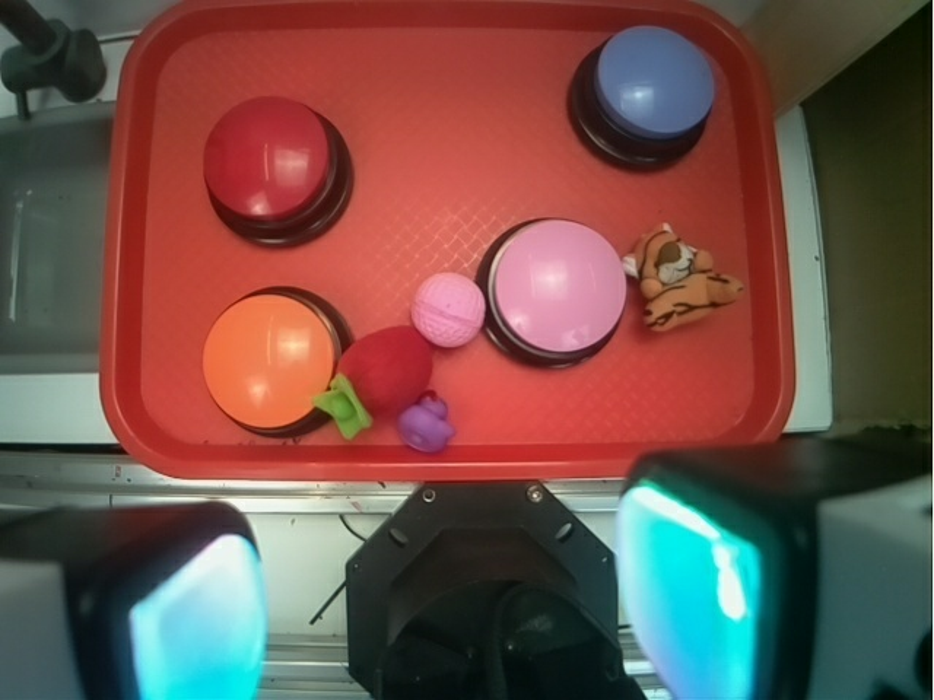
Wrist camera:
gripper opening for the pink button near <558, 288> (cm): 7.3
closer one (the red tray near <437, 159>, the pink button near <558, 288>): pink button
